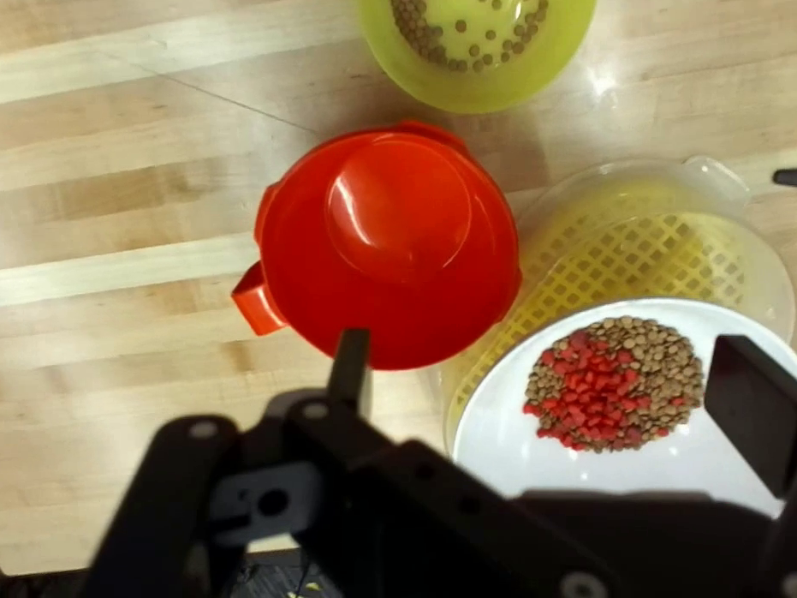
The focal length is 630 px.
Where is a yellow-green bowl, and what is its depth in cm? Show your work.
Pixel: (468, 91)
Endpoints: (370, 47), (578, 47)
Apparent size = 578 − 370 = 208 px
Actual size ≈ 10.8 cm
Distance from the camera = focal length × actual size ÷ apparent size = 630 × 10.8 ÷ 208 = 32.7 cm
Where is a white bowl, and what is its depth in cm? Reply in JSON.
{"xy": [689, 462], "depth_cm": 36.4}
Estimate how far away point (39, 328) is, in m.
0.450
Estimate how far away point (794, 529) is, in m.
0.080
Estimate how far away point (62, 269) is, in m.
0.429
